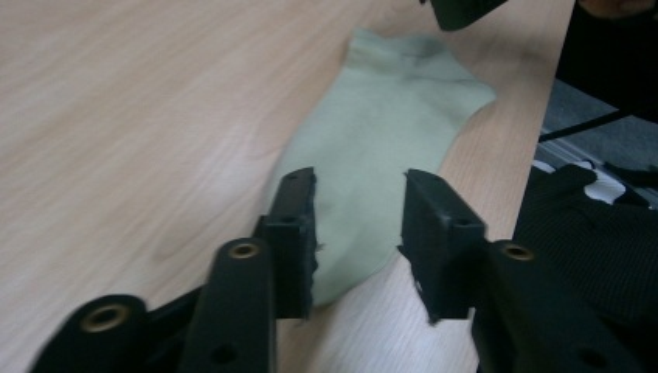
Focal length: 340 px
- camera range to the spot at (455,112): 19.3 centimetres
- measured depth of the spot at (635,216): 20.1 centimetres
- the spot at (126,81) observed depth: 17.2 centimetres
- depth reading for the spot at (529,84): 23.7 centimetres
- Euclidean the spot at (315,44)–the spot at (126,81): 11.2 centimetres
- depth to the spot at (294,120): 17.9 centimetres
